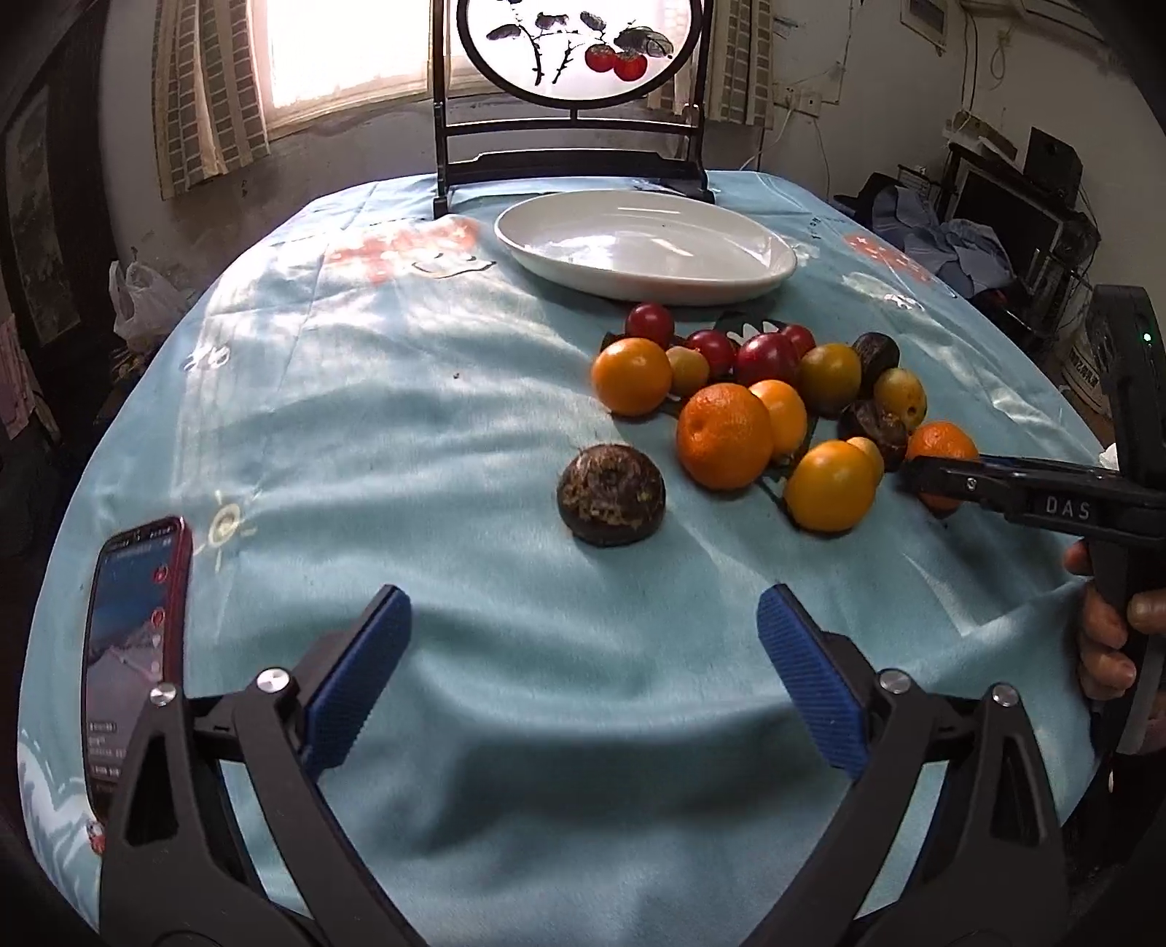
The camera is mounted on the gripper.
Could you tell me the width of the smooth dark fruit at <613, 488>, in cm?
Approximately 4.2 cm.
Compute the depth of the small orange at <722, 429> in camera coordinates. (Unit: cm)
17.3 cm or so.
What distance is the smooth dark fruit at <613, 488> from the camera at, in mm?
Looks like 169 mm.
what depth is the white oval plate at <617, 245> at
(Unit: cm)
About 37.1 cm from the camera.
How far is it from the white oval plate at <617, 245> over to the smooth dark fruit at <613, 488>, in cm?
My estimate is 28.9 cm.
